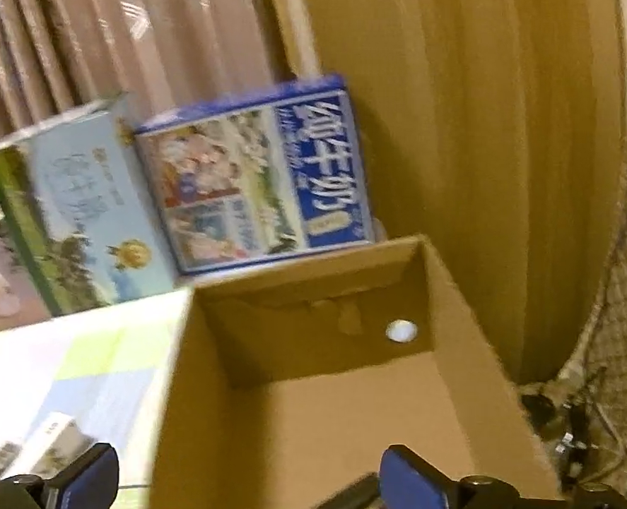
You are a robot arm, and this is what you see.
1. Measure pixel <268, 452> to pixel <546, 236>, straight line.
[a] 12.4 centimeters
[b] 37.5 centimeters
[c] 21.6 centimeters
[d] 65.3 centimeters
[d] 65.3 centimeters
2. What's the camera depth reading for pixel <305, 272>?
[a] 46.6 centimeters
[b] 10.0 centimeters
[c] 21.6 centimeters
[a] 46.6 centimeters
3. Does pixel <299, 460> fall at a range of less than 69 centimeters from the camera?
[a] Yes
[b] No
[a] Yes
